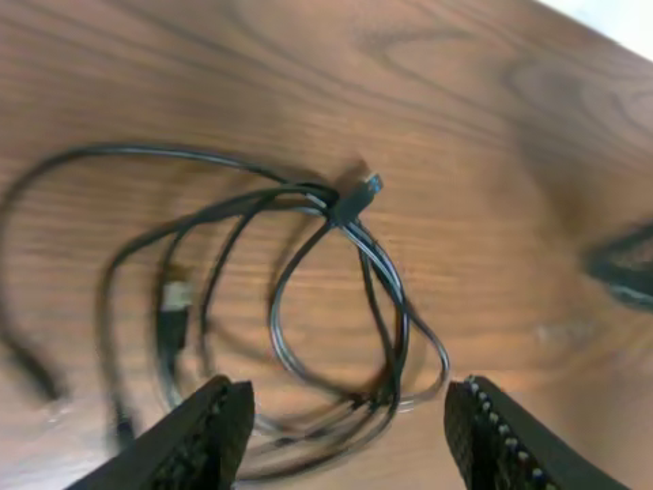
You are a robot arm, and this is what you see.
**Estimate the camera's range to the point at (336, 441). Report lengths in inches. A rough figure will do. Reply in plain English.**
The camera is 10 inches from the point at (336, 441).

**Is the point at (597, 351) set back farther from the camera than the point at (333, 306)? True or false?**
true

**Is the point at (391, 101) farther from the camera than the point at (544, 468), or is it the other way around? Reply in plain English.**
The point at (391, 101).

